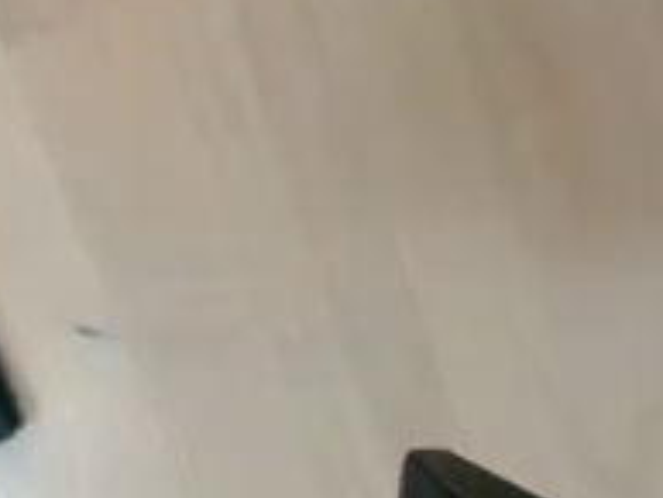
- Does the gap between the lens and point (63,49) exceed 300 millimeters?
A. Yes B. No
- B. No
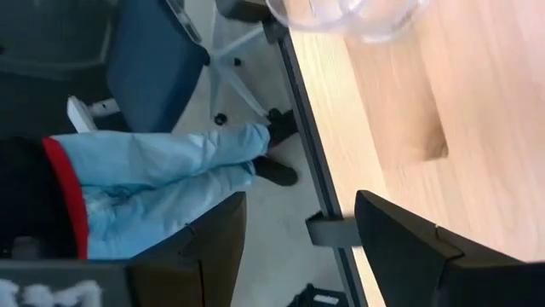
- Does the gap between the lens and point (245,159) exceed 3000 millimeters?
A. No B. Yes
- A. No
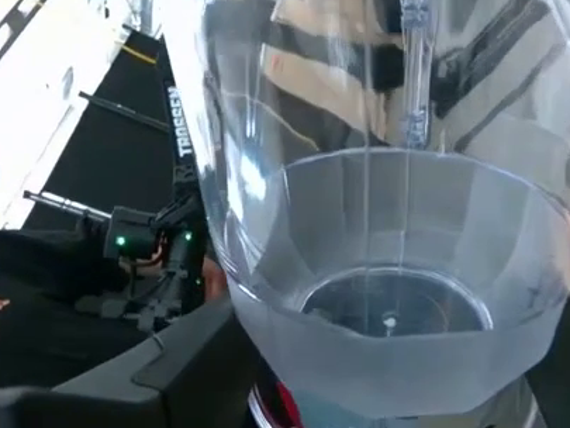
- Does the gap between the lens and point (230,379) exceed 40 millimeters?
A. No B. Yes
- B. Yes
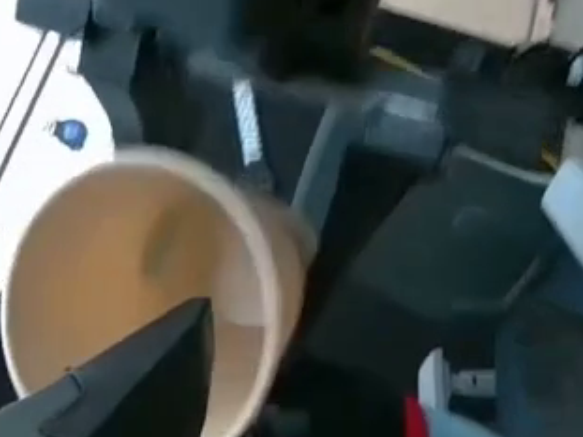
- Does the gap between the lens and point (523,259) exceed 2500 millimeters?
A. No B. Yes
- A. No
